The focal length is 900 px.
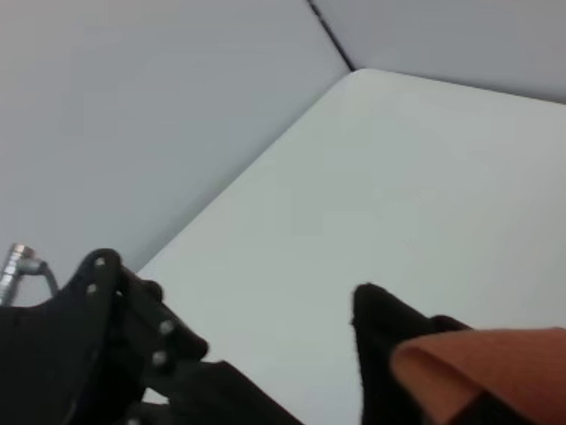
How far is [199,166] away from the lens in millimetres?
806

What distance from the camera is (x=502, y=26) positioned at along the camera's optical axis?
0.628m

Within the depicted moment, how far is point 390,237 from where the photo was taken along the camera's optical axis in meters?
0.626

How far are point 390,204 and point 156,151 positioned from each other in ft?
0.753

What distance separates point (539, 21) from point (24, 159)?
40.1 centimetres

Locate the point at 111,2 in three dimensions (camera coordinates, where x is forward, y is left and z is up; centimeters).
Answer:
(72.7, 13.5, 16.5)

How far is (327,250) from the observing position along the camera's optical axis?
657 mm

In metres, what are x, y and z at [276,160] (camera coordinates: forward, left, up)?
(0.797, 0.006, 0.045)

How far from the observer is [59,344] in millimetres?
294

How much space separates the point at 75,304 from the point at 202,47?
509mm

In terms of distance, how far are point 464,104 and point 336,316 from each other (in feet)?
0.694

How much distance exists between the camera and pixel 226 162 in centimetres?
81.8

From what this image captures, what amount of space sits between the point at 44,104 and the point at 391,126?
0.276 metres

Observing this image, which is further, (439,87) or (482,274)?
(439,87)

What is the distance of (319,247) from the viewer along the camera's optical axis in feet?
2.175

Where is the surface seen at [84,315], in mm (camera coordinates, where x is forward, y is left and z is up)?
(293, 64, -33)

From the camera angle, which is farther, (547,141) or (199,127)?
(199,127)

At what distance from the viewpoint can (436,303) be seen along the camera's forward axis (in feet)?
1.811

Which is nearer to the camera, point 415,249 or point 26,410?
point 26,410

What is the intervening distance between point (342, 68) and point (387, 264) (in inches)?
11.72

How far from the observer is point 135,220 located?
788mm

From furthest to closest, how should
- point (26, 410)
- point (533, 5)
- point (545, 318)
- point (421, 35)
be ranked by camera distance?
1. point (421, 35)
2. point (533, 5)
3. point (545, 318)
4. point (26, 410)

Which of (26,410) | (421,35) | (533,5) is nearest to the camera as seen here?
(26,410)
